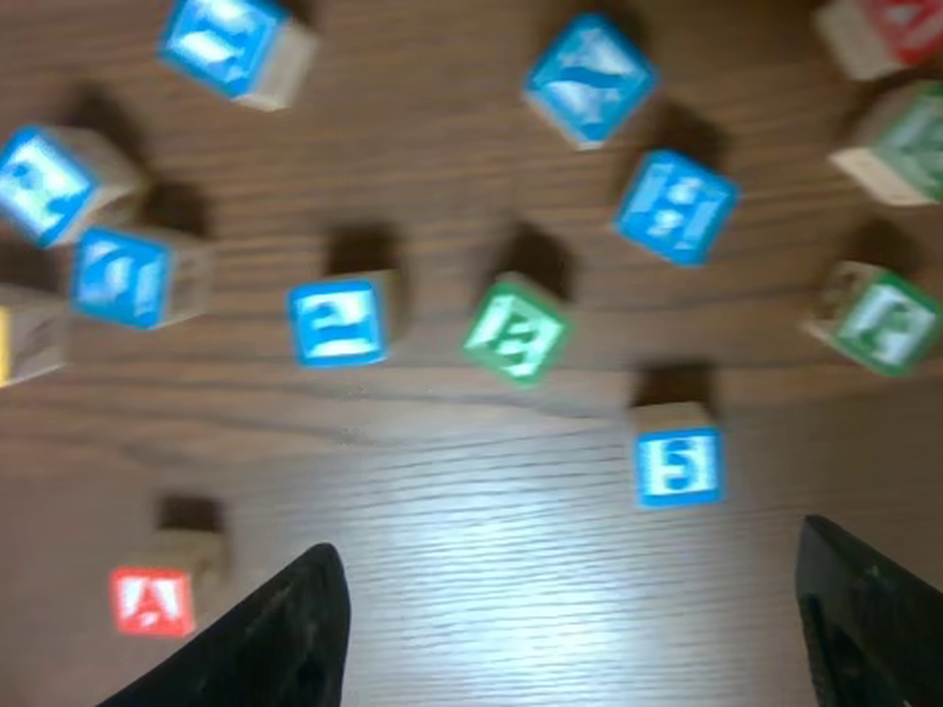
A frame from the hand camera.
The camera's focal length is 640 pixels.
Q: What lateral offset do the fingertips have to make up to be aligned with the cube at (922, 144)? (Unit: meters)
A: 0.122 meters right.
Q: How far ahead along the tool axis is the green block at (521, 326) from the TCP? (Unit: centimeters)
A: 13.6 centimeters.
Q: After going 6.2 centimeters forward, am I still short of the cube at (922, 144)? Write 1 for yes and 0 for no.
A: 1
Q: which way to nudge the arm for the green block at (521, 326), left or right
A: Left.
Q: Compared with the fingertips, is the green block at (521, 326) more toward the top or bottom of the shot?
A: Top.
